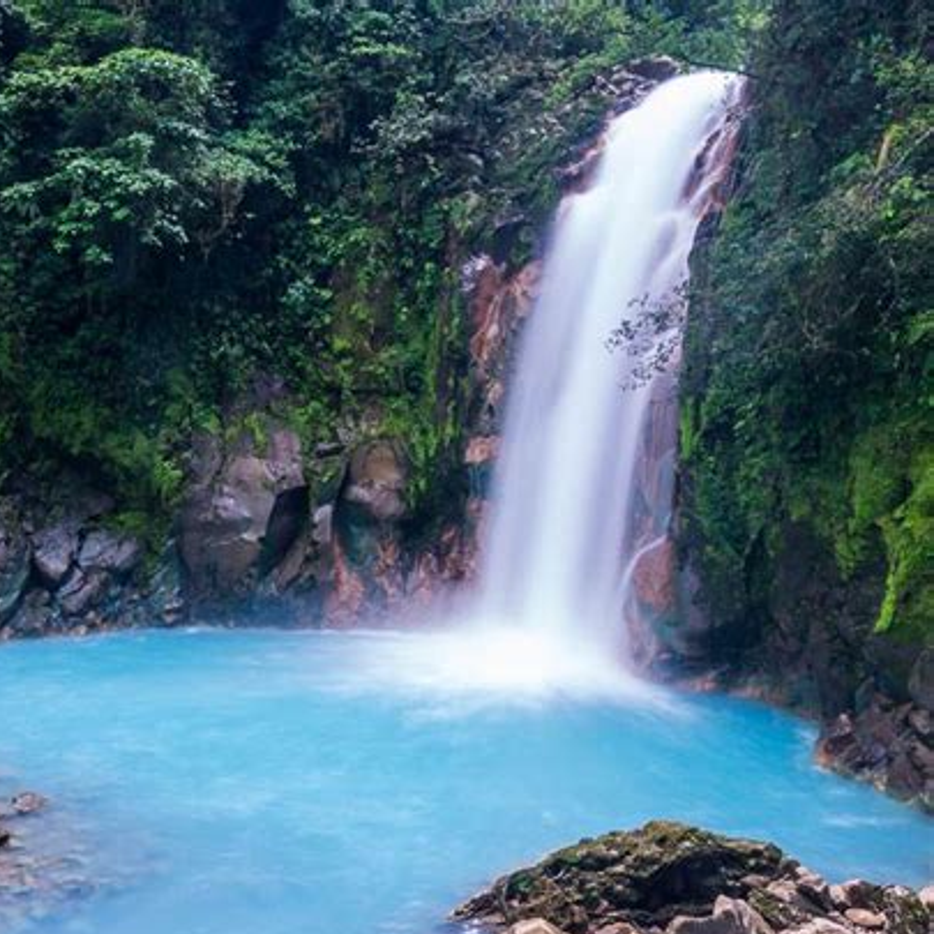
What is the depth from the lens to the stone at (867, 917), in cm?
529.7
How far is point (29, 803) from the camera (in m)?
6.87
